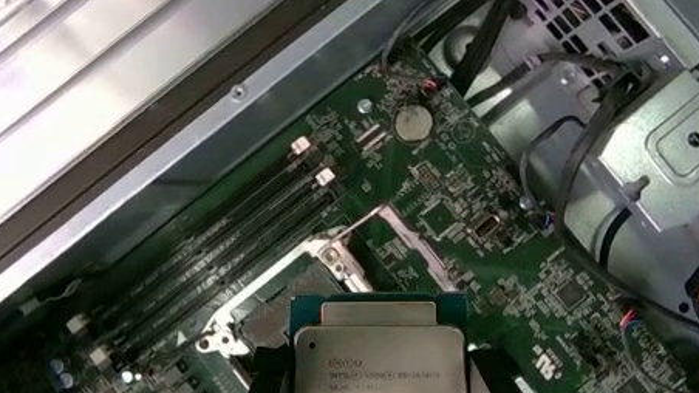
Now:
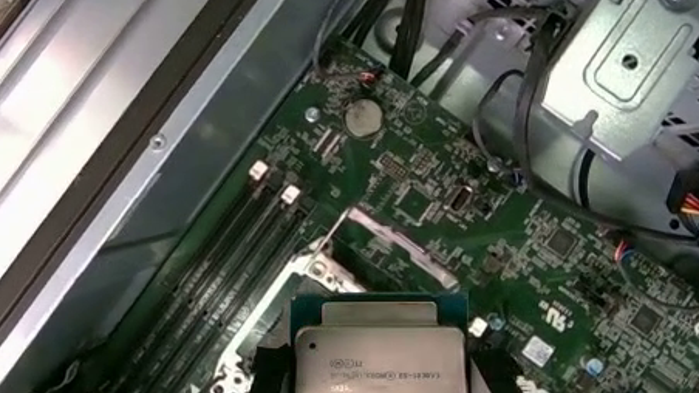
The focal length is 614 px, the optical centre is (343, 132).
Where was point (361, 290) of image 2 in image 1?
[366, 287]
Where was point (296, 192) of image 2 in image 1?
[330, 176]
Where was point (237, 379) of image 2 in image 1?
[225, 339]
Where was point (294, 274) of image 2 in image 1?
[306, 254]
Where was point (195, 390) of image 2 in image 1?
[182, 338]
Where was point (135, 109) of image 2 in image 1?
[225, 54]
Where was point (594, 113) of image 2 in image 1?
[646, 179]
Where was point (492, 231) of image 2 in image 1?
[507, 265]
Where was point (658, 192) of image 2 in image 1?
[677, 272]
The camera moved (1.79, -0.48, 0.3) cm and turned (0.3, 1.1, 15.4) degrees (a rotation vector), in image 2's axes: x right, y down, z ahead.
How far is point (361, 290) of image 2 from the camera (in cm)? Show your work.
Same point in image 1: (366, 287)
Lens distortion: small
Without the rotation = (366, 287) rotated by (-0.3, -1.1, -15.4) degrees = (395, 280)
Disparity in x = 395 - 361 = 34 px
Pixels from centre = 395 - 343 = 52 px
Depth = (focal length * move right - pixels from centre * move ahead) / disparity = (614 * 1.79 - 52 * 0.3) / 34 = (1099.06 - 15.6) / 34 = 1083.46 / 34 = 31.9 cm
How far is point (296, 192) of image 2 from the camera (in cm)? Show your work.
Same point in image 1: (330, 176)
Lens distortion: small
Without the rotation = (330, 176) rotated by (-0.3, -1.1, -15.4) degrees = (331, 183)
Disparity in x = 331 - 296 = 35 px
Pixels from centre = 331 - 343 = -12 px
Depth = (focal length * move right - pixels from centre * move ahead) / disparity = (614 * 1.79 - (-12) * 0.3) / 35 = (1099.06 - (-3.6)) / 35 = 1102.66 / 35 = 31.5 cm
